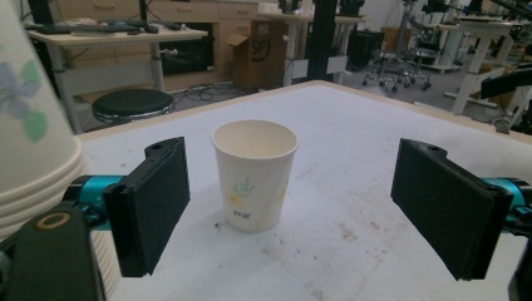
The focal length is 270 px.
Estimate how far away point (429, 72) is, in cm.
394.5
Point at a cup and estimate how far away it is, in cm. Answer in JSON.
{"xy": [255, 171], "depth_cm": 19.8}
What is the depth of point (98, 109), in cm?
104.3
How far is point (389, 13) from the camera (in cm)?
401.7
